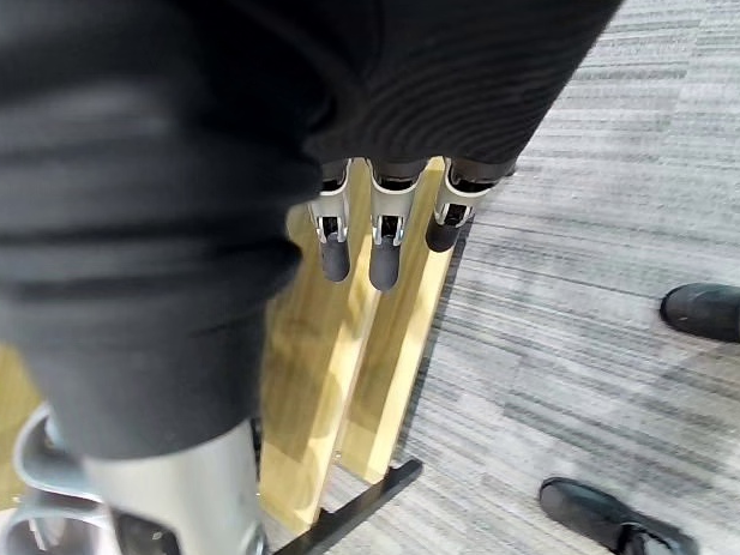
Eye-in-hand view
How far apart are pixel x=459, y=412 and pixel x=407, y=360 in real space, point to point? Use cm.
13.7

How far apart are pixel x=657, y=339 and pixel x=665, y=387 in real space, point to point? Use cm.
6.0

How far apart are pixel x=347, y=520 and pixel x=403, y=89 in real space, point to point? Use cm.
48.5

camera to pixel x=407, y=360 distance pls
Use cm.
54.3

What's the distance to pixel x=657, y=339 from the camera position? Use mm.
464

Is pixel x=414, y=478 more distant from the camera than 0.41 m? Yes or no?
yes

